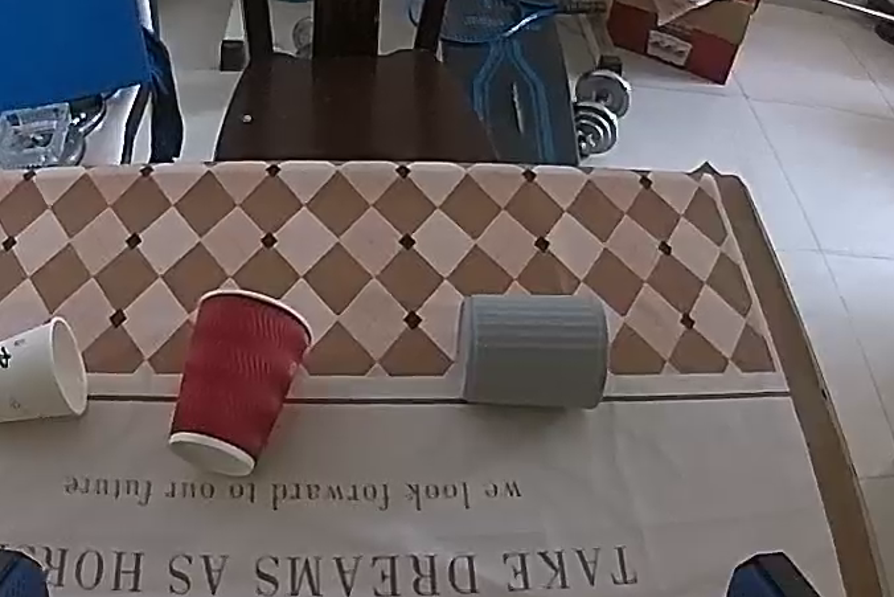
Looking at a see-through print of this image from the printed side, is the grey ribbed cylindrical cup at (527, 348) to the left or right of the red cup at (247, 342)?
right

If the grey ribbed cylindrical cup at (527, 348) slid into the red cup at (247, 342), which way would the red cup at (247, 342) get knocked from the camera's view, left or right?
left

